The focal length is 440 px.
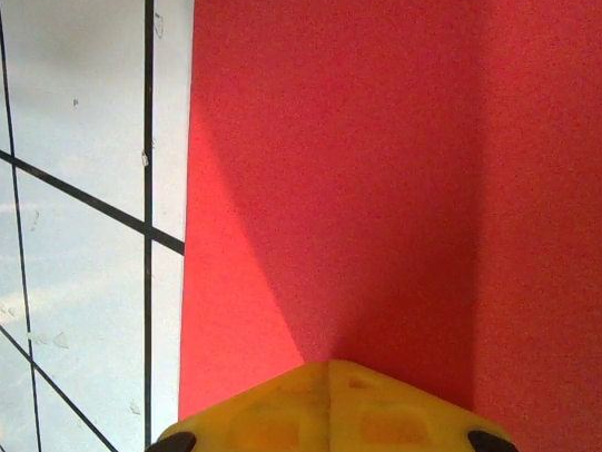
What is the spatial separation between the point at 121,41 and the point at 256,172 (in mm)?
60

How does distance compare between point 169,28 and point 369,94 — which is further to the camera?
point 169,28

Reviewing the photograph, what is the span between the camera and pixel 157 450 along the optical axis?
0.062 m

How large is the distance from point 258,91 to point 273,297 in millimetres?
46

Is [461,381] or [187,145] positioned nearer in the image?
[461,381]

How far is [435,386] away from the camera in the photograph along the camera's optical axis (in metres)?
0.078

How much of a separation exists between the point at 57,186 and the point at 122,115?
0.185 feet

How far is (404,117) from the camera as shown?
0.073 metres

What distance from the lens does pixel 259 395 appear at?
0.076 meters

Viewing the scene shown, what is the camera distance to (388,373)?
0.085 m

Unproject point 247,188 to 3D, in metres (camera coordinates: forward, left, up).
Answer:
(0.100, 0.012, 0.008)

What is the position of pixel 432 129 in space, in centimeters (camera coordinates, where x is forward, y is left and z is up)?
(7.0, -2.1, 1.6)

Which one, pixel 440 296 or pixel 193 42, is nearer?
pixel 440 296

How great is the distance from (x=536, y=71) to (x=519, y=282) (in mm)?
31

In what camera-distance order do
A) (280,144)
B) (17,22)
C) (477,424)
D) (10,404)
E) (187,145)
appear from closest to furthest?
(477,424) → (280,144) → (187,145) → (17,22) → (10,404)

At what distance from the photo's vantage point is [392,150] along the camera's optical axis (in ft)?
0.249

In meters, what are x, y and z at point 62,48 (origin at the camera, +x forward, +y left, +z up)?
(0.143, 0.077, 0.057)

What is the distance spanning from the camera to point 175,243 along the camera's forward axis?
123 millimetres

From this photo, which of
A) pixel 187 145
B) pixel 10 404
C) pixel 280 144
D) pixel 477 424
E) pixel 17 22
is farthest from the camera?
pixel 10 404

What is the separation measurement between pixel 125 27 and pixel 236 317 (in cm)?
8.3

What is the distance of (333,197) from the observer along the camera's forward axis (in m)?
0.085

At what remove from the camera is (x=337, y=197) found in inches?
3.34
